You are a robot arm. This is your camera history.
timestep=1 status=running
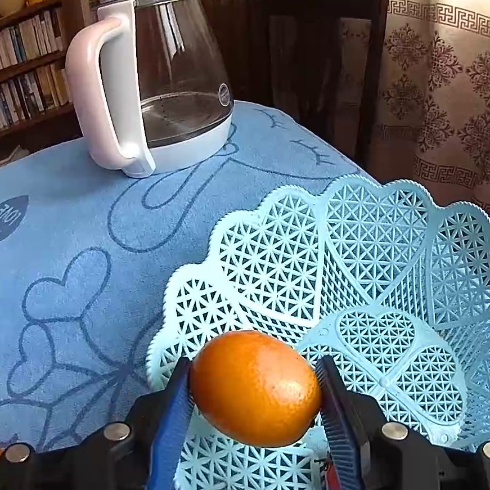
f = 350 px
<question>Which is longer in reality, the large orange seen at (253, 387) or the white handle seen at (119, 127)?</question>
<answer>white handle</answer>
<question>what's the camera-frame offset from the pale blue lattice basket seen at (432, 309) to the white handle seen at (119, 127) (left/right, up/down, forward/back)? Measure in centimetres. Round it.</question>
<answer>23 left; 15 up; 7 forward</answer>
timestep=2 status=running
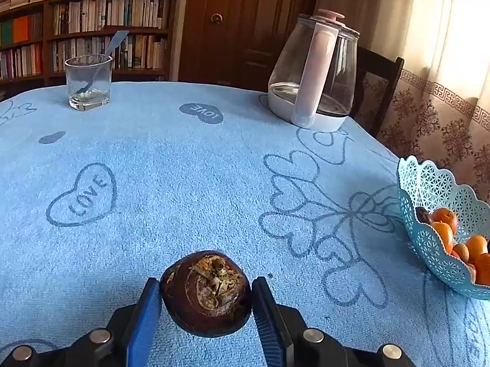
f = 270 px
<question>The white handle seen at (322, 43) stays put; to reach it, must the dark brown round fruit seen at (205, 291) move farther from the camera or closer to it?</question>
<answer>farther</answer>
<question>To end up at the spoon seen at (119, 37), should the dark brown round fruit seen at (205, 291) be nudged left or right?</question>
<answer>left</answer>
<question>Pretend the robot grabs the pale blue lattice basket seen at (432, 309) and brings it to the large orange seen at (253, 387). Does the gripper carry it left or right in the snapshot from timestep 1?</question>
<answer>left</answer>
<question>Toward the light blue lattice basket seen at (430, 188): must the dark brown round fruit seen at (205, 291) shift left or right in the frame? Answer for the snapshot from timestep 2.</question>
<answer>right</answer>
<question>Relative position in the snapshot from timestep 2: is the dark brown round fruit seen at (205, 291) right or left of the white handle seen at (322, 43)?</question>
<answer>left</answer>
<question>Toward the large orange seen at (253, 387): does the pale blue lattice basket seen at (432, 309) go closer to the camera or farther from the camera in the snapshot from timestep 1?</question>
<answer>closer</answer>
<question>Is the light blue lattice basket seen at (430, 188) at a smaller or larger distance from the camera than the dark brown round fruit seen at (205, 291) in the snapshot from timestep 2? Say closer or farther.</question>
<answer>farther</answer>
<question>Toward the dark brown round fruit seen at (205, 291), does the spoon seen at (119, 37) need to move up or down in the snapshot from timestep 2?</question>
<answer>down</answer>
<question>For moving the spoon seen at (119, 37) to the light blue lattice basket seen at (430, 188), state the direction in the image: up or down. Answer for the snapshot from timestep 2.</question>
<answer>down</answer>
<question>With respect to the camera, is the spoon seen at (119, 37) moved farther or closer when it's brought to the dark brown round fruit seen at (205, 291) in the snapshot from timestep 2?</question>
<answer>closer</answer>
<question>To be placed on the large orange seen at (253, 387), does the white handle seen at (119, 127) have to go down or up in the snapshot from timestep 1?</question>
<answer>down</answer>
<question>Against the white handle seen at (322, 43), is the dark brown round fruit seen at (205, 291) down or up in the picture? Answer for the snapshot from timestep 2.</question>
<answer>down</answer>
